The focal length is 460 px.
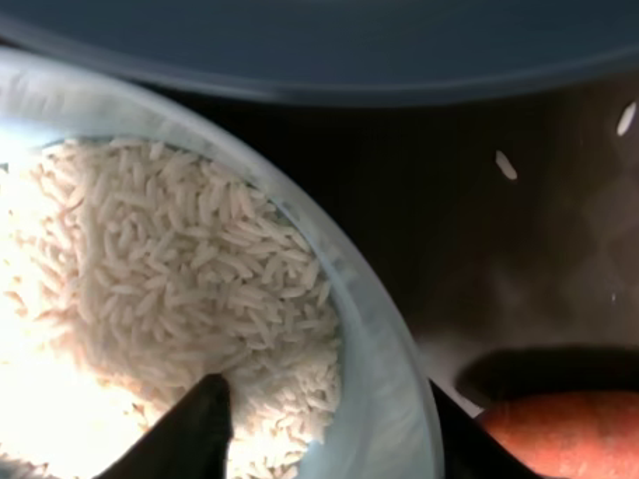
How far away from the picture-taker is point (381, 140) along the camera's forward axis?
9.7cm

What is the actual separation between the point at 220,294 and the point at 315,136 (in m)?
0.039

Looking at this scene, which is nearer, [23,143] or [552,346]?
[23,143]

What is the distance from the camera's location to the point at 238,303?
9.1 cm

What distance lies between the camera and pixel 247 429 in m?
0.100

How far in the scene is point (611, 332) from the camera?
10.8 cm

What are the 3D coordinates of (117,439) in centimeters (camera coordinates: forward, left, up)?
(10.0, 4.5, -4.4)

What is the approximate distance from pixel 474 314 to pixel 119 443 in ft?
0.282

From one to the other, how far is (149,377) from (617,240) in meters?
0.107

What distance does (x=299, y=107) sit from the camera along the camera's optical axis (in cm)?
9.6

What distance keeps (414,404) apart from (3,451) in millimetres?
92

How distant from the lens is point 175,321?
0.303 feet

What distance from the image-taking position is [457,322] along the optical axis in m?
0.108

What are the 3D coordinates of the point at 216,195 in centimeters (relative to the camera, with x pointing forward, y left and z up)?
(8.7, 2.0, 0.8)

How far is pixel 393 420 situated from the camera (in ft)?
0.273

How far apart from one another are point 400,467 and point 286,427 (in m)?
0.028

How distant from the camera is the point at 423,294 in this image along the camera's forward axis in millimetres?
106

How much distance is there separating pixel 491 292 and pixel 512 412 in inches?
1.08

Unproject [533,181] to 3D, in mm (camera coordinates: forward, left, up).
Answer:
(99, -47, 13)
